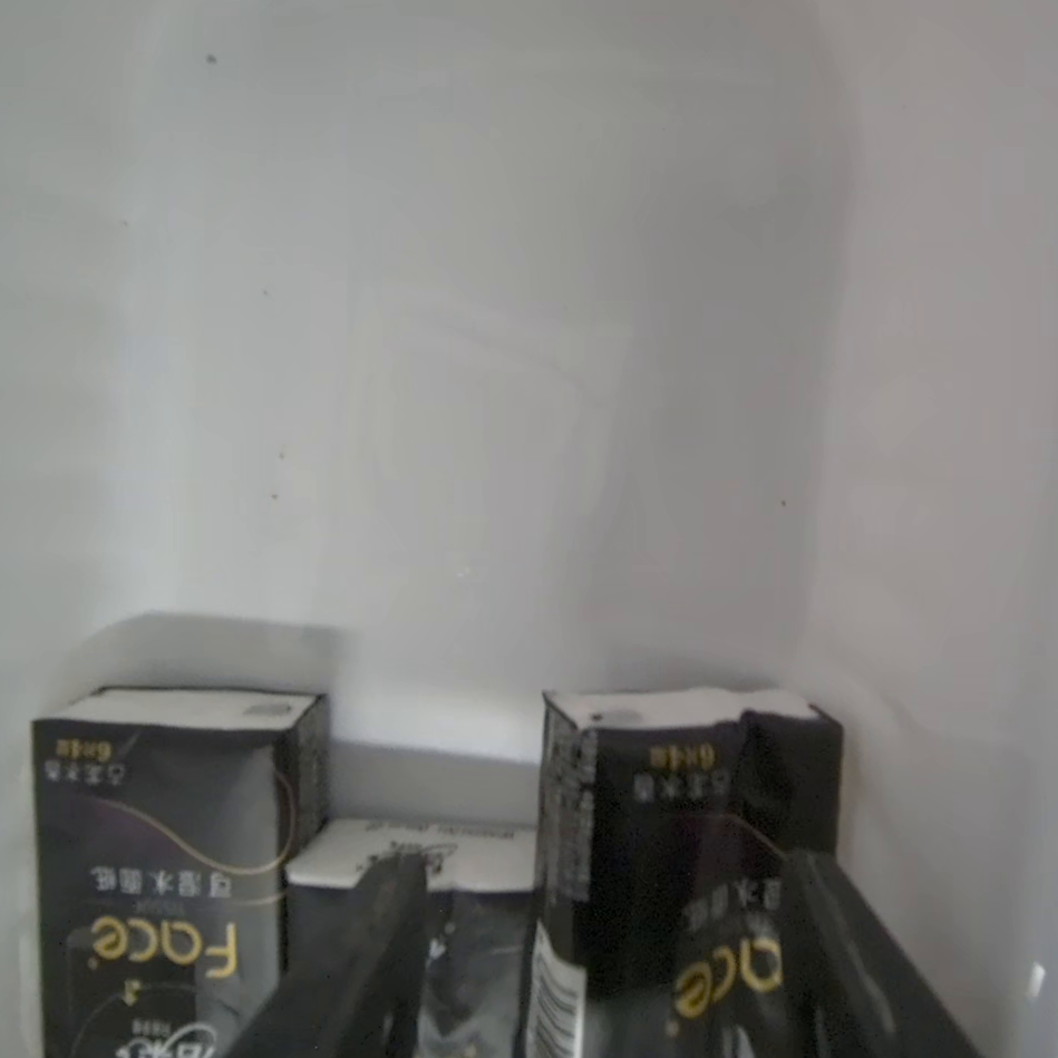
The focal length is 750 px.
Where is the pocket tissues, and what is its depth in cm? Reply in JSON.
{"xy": [165, 845], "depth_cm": 12.6}
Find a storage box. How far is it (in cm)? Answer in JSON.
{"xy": [488, 265], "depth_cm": 13.8}
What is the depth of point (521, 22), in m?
0.135
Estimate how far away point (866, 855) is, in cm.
13.9
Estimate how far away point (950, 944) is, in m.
0.138
